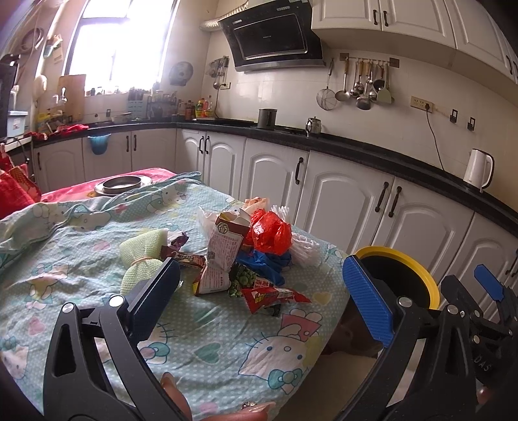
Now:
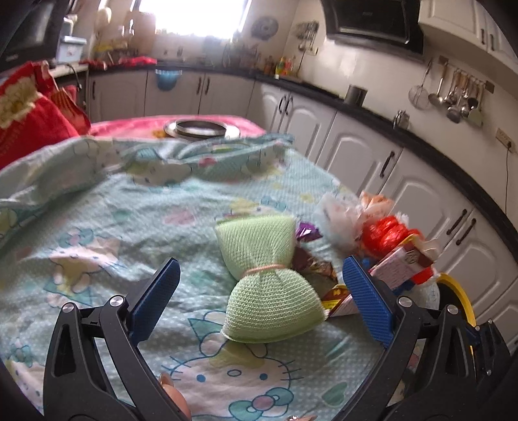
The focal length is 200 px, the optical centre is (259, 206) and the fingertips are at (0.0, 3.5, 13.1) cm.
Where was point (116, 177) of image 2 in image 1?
[62, 229]
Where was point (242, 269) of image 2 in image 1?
[129, 264]
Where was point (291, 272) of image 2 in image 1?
[155, 260]
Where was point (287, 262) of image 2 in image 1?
[154, 255]
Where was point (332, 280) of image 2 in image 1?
[201, 267]
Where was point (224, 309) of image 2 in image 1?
[124, 292]
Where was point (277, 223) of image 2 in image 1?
[150, 234]
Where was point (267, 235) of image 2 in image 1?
[143, 242]
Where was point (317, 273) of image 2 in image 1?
[185, 263]
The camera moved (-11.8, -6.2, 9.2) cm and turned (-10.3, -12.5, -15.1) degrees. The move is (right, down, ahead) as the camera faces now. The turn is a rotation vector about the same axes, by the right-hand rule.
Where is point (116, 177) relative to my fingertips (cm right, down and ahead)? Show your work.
Same point in image 1: (62, 229)
Lens distortion: too large to triangulate
Depth ≈ 24.1 cm
Right of the camera ≈ -21.4 cm
Down from the camera ≈ -4.3 cm
From the fingertips = (right, down, depth) - fingertips = (-21.4, -4.3, 24.1) - (0.0, 3.5, 13.1) = (-21.4, -7.8, 11.0) cm
Would closing now pinch that exact spot? no
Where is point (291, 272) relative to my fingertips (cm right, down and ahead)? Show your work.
Same point in image 1: (155, 260)
Lens distortion: too large to triangulate
Depth ≈ 16.6 cm
Right of the camera ≈ 2.8 cm
Down from the camera ≈ 5.8 cm
From the fingertips = (right, down, depth) - fingertips = (2.8, 5.8, 16.6) - (0.0, 3.5, 13.1) = (2.8, 2.3, 3.5) cm
Would closing now pinch that exact spot? no
